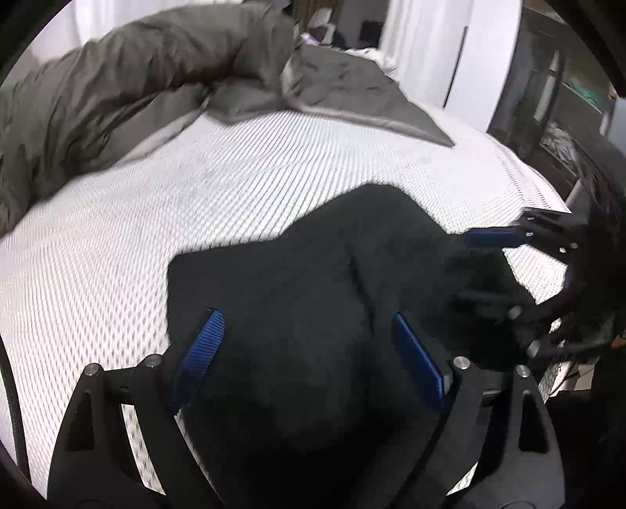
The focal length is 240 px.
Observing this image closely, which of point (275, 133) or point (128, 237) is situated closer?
point (128, 237)

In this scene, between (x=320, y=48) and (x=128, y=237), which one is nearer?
(x=128, y=237)

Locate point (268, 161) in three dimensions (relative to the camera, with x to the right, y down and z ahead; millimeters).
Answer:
(-76, -186, 465)

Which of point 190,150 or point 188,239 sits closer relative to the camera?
point 188,239

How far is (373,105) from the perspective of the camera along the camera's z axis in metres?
0.67

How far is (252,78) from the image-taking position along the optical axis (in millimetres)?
564

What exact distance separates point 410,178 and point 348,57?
0.83m

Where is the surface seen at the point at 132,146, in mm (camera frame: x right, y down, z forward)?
(-431, -263, 442)

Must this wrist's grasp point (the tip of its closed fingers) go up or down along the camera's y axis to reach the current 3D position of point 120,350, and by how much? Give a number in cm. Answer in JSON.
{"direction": "down", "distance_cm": 7.0}

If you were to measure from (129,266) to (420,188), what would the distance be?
54.9 centimetres

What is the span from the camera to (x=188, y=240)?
0.31 metres

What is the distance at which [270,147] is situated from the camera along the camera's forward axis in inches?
19.74

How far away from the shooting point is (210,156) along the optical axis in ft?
1.52

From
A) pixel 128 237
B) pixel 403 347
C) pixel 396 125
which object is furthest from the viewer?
pixel 396 125

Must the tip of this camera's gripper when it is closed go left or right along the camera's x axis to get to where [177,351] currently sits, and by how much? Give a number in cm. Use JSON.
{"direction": "left", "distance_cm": 4.6}

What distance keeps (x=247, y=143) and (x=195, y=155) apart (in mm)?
124

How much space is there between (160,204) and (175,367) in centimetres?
37.1

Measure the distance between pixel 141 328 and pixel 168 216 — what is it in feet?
0.63

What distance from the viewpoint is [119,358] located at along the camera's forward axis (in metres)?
0.18

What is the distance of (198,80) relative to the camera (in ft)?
1.74

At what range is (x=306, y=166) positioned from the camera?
46.4cm

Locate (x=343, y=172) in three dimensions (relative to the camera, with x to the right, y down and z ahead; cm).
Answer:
(7.6, -15.9, 46.1)

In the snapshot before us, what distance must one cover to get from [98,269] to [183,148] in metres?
0.36

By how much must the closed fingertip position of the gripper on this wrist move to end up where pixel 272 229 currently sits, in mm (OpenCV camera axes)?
(-47, -68, 213)

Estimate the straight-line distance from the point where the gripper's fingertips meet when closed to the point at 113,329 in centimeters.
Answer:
23.1

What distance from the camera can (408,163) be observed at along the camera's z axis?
537 mm

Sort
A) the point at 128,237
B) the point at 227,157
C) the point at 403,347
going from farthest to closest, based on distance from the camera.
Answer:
the point at 227,157, the point at 128,237, the point at 403,347
